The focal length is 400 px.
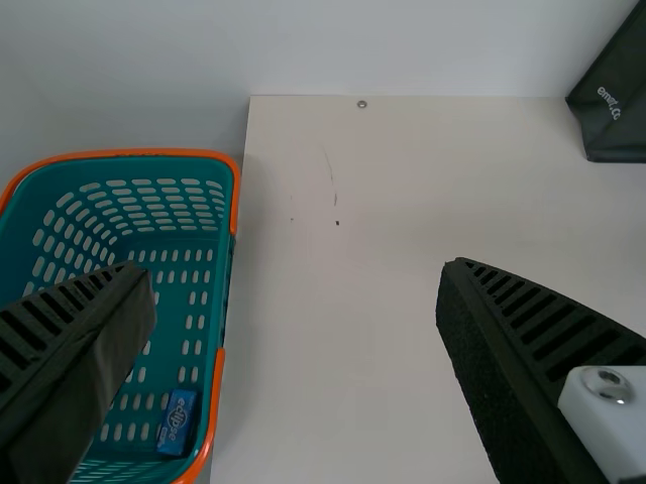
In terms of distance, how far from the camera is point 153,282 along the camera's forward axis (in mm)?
615

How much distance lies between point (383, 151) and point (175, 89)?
0.33 m

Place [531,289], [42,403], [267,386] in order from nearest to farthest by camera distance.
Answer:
[42,403]
[531,289]
[267,386]

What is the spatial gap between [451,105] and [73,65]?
55.4 centimetres

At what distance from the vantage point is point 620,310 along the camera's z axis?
44.8 cm

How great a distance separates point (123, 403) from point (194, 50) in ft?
1.61

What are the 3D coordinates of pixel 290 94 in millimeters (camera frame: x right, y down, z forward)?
(-51, -218, 603)

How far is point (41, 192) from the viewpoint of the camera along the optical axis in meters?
0.48

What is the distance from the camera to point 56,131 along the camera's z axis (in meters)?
0.67

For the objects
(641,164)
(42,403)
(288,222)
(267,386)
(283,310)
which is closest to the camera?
(42,403)

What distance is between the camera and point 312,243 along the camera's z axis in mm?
489

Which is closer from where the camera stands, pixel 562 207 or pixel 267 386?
pixel 267 386

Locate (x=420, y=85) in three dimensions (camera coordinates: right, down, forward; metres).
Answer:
(0.146, -0.227, 0.589)

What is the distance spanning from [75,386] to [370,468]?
0.37m

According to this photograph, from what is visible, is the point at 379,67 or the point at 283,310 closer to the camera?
the point at 283,310

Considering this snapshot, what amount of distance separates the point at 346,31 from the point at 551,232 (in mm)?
370

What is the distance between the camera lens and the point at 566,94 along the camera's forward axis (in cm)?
60.1

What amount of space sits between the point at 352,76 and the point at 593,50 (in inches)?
13.09

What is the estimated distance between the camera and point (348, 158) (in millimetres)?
549

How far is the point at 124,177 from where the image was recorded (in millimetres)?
528

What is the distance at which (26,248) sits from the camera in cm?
45.6

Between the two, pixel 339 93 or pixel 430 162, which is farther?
pixel 339 93

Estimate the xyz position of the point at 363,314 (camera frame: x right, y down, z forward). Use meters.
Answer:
(0.046, 0.089, 0.447)
